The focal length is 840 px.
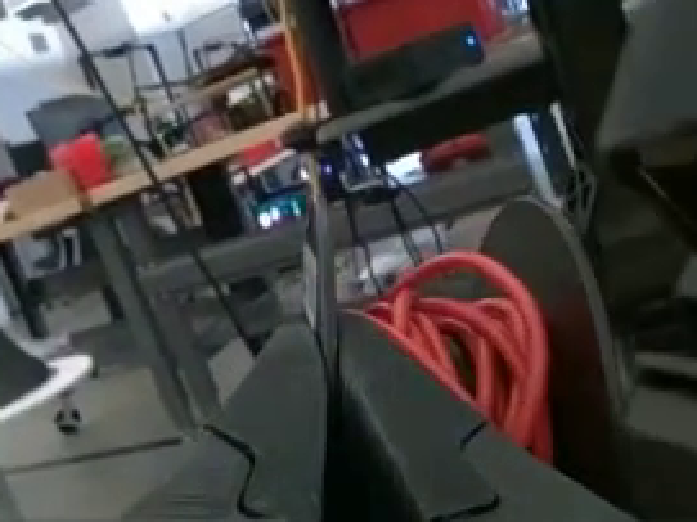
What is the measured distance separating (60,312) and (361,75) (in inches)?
111.92

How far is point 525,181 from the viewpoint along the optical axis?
2.05m

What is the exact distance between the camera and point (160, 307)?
2.57 metres

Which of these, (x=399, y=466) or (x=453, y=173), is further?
(x=453, y=173)

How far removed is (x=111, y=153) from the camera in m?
2.62

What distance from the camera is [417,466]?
2.69 inches

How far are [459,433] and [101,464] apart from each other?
3245mm

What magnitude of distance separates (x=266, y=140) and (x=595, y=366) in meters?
2.10

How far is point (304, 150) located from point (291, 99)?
1.28m

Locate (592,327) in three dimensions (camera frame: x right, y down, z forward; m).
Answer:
(0.037, 0.010, 0.133)

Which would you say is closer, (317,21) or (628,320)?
(628,320)

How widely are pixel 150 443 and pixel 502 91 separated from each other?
8.529ft

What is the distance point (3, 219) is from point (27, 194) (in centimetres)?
12.4

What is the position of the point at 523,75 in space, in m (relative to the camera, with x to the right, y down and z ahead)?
(0.174, -0.189, 0.862)

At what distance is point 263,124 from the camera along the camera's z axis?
87.24 inches

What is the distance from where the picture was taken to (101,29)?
4.98m

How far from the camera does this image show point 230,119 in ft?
7.96

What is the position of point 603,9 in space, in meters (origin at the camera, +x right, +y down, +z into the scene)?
(0.132, -0.132, 0.446)

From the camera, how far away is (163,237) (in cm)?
262.0

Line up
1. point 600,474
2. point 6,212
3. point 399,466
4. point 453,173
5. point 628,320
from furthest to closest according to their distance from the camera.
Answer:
point 6,212
point 453,173
point 628,320
point 600,474
point 399,466

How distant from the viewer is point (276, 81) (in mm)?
2253

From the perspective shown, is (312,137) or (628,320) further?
(312,137)

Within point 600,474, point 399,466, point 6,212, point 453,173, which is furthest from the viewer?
point 6,212
